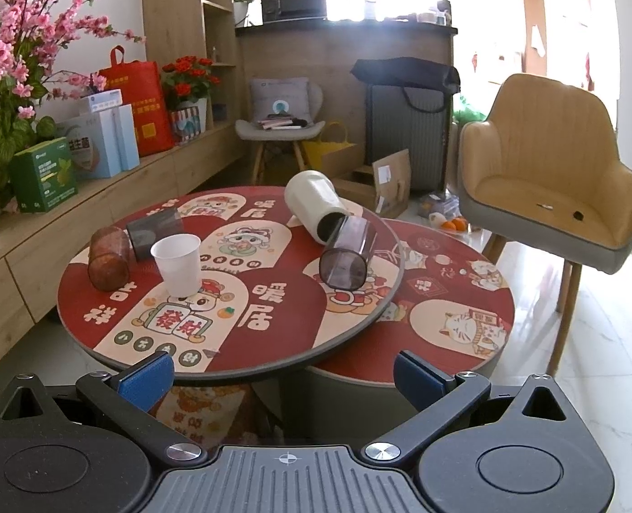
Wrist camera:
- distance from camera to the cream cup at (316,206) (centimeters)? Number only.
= 52
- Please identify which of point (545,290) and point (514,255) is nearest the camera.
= point (545,290)
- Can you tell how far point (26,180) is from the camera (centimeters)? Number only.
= 68
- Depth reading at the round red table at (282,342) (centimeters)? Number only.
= 35
